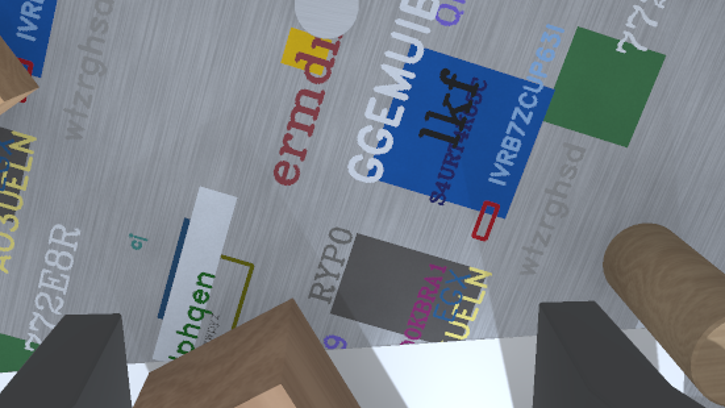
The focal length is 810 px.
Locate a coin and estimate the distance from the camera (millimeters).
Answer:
[326, 4], 255 millimeters

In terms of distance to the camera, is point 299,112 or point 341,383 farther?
point 341,383

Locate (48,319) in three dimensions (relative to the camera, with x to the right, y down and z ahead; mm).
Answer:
(-112, 41, 285)

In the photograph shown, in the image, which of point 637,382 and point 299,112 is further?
point 299,112

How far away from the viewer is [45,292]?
282 mm

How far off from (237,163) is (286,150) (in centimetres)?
1.7

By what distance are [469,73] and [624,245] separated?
7.8 centimetres

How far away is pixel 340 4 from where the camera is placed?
25.5 cm

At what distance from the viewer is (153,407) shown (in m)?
0.260

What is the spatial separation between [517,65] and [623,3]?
1.49 inches

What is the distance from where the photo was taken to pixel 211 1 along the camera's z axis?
0.256 metres

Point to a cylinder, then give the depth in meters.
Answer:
[690,312], 0.221 meters

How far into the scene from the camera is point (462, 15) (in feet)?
0.851

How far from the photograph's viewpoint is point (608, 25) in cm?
26.2

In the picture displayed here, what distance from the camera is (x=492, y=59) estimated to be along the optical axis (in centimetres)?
26.4

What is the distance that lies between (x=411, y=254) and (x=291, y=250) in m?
0.042

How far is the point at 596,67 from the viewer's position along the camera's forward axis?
26.5cm

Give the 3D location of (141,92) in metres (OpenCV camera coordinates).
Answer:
(-0.073, -0.037, 0.263)

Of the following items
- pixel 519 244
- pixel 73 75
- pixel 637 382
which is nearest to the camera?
pixel 637 382
